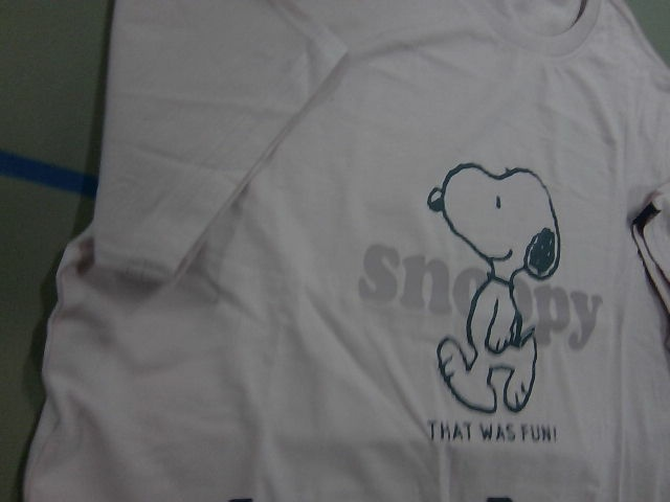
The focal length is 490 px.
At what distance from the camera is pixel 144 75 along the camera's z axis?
23.0 cm

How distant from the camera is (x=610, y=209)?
1.268 ft

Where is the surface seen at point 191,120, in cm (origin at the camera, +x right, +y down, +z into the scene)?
(-7.0, -6.5, 23.7)

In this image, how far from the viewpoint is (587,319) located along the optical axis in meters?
0.36

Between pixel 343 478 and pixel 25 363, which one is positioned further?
pixel 343 478

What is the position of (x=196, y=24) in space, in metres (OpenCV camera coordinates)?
(-0.070, -0.115, 0.244)

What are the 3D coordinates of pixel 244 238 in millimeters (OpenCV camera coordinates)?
(-46, -8, 246)

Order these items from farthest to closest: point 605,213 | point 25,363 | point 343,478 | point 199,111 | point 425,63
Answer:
point 605,213, point 425,63, point 343,478, point 199,111, point 25,363

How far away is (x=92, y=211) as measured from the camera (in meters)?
0.22

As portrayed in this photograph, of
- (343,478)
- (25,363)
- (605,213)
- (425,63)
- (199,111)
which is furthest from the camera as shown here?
(605,213)

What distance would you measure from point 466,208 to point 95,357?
0.23 metres

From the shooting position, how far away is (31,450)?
198 mm

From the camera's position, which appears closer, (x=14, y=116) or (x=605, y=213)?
(x=14, y=116)

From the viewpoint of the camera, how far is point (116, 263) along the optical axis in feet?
0.69

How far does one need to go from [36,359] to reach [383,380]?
17.2 centimetres

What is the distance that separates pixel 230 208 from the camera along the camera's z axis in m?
0.24

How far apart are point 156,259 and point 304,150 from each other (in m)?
0.10

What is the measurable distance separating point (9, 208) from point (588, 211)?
1.224 ft

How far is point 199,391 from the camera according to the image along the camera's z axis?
23.1 cm

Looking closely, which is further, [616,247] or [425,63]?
[616,247]

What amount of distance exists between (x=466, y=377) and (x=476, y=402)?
18 millimetres

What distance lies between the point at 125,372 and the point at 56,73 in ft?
0.45

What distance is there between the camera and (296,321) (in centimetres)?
25.5
